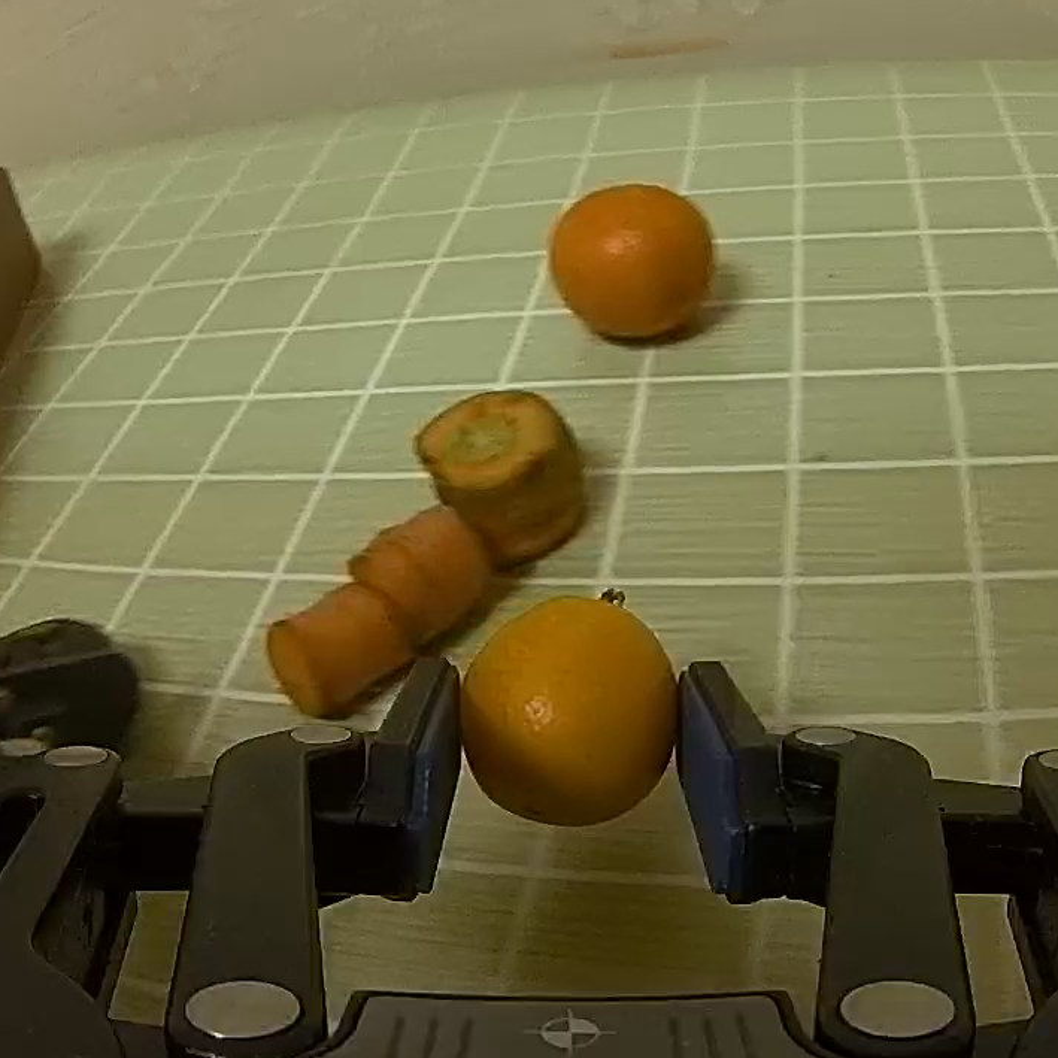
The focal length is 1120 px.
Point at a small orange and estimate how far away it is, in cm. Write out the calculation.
Position in the image: (633, 246)
Endpoints: (548, 261), (712, 261)
Apparent size = 712 - 548 = 164 px
Real size ~ 4.2 cm
Depth = focal length * real size / apparent size = 1120 * 4.2 / 164 = 28.7 cm
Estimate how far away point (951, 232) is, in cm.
31.2
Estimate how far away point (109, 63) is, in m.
0.508
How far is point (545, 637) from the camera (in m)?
0.136
